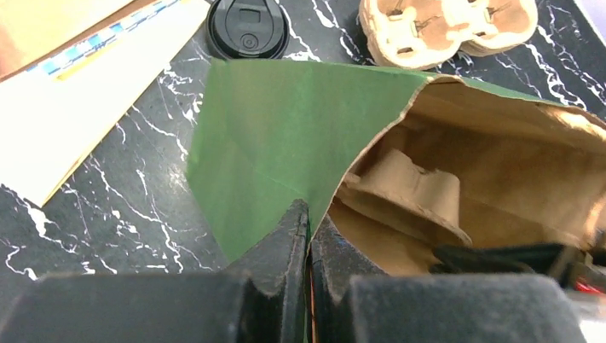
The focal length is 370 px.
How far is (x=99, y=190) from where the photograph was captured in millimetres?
373

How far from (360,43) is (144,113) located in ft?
0.86

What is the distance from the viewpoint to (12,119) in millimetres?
353

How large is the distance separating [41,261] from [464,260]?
0.38 meters

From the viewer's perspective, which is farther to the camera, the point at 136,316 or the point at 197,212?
the point at 197,212

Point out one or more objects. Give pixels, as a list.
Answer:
- cup carrier [411,188]

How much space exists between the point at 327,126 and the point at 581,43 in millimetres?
594

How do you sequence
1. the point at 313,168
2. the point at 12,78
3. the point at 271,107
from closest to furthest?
1. the point at 313,168
2. the point at 271,107
3. the point at 12,78

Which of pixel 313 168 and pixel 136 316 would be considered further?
pixel 313 168

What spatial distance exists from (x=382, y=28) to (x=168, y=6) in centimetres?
22.2

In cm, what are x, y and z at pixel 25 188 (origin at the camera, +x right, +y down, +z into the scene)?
(-26.4, 1.6, 35.5)

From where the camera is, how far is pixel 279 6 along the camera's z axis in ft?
1.39

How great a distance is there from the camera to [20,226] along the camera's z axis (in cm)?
35.6

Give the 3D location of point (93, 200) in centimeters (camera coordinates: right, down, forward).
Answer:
(-20.9, 2.9, 37.1)

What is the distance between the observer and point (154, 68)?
388 millimetres

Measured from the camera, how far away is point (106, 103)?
374mm

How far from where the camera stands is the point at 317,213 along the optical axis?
123mm

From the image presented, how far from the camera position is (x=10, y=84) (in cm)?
33.2
